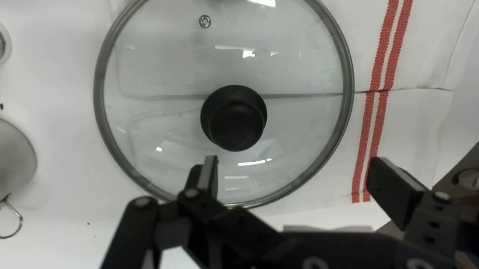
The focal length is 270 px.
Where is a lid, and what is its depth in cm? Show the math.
Location: (225, 80)
Opposite edges: (94, 103), (352, 103)
Apparent size = 352 - 94 = 258 px
Real size ≈ 25.2 cm
Depth = focal length × real size / apparent size = 270 × 25.2 / 258 = 26.4 cm
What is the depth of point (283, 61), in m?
0.265
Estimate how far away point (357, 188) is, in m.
0.335
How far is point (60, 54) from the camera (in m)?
0.240
